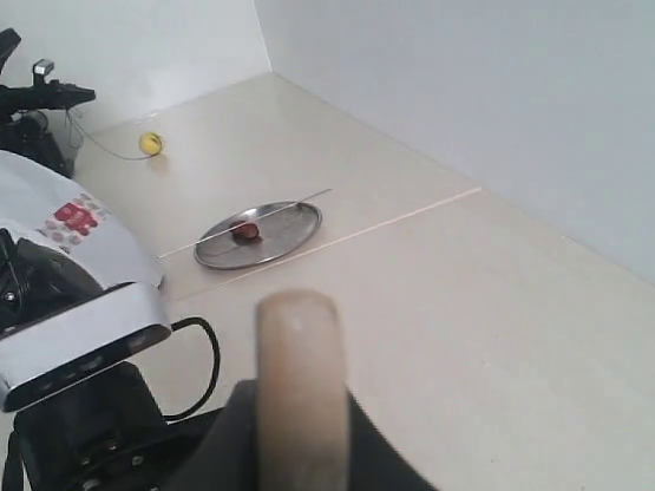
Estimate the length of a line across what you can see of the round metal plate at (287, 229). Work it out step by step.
True span ≈ 20.0 cm
Edge pixels: (194, 256), (321, 214)
Span in the image = sqrt((321 - 194)^2 + (256 - 214)^2) = 134 px
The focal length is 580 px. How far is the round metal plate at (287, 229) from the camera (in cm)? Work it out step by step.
Distance = focal length * true span / span in the image = 580 * 20.0 / 134 = 86.6 cm
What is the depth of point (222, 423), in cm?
9.7
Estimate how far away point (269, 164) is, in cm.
114.5
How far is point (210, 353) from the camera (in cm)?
65.8
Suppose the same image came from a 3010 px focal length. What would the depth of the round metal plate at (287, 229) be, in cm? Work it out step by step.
Distance = focal length * true span / span in the image = 3010 * 20.0 / 134 = 449.3 cm
